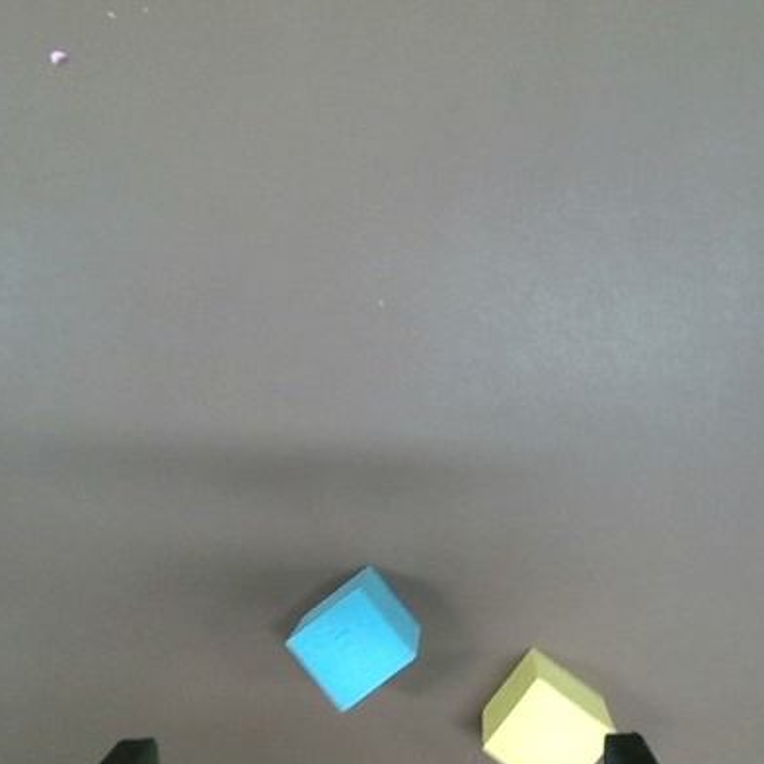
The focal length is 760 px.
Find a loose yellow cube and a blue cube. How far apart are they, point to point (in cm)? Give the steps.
Loose yellow cube: at (544, 724), depth ≈ 47.5 cm
Blue cube: at (351, 636), depth ≈ 47.7 cm
Gap across the image ≈ 13.4 cm
Depth gap = 47.7 - 47.5 = 0.2 cm
Total distance = √(gap across the image² + depth gap²) = √(13.4² + 0.2²) = 13.4 cm
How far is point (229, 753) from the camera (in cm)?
55.2
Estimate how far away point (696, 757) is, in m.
0.53
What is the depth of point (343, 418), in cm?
51.7
